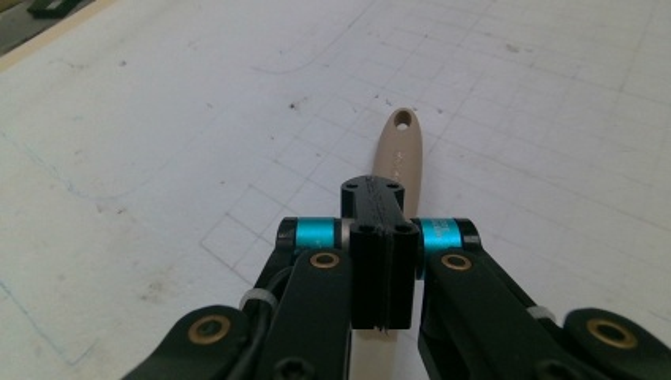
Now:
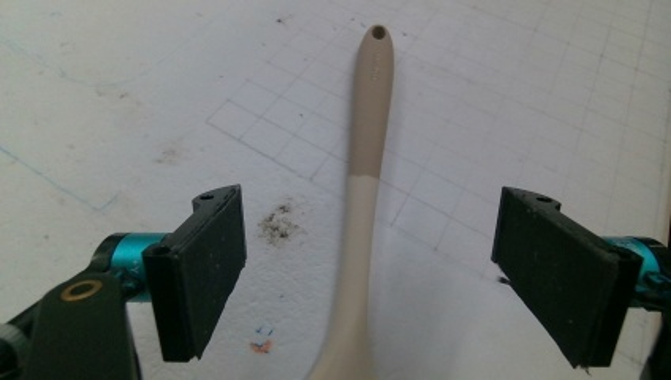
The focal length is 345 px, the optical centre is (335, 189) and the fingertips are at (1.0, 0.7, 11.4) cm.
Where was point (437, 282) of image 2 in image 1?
out of view
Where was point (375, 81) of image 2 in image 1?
[398, 184]
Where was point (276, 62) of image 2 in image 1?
[284, 160]
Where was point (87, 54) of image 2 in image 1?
[96, 162]
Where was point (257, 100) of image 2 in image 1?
[258, 213]
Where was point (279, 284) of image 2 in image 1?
out of view
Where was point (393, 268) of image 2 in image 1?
out of view
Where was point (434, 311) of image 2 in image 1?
out of view
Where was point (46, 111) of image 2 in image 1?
[47, 233]
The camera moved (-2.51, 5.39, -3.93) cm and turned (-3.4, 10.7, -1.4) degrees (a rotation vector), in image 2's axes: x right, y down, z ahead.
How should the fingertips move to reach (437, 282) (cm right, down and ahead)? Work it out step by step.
Match in image 1: out of view, so can't triangulate
Depth ≈ 15.8 cm
Right of the camera = (x − centre x) × depth / focal length = (437 − 335) × 15.8 / 345 = 4.7 cm
Down from the camera = (y − centre y) × depth / focal length = (282 − 189) × 15.8 / 345 = 4.3 cm
From the fingertips = (right, down, depth) − fingertips = (4.7, 4.3, 15.8) − (1.0, 0.7, 11.4) = (3.7, 3.6, 4.4) cm
Would the fingertips close on that exact spot? no
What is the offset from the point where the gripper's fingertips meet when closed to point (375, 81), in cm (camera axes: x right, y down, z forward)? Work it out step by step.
Match in image 1: (398, 184)
Lens distortion: small
Without the rotation = (398, 184) rotated by (3.4, -10.7, 1.4) degrees = (333, 164)
Parallax in y = 164 − 81 = 83 px
Pixels from centre = 164 − 189 = -25 px
Depth = (focal length × move down − pixels from centre × move ahead) / parallax = (345 × 5.39 − (-25) × (-3.93)) / 83 = (1859.55 − 98.25) / 83 = 1761.3 / 83 = 21.2 cm
Right of the camera = (x − centre x) × depth / focal length = (375 − 335) × 21.2 / 345 = 2.5 cm
Down from the camera = (y − centre y) × depth / focal length = (81 − 189) × 21.2 / 345 = -6.6 cm
From the fingertips = (right, down, depth) − fingertips = (2.5, -6.6, 21.2) − (1.0, 0.7, 11.4) = (1.5, -7.3, 9.8) cm
Would the fingertips close on that exact spot? no
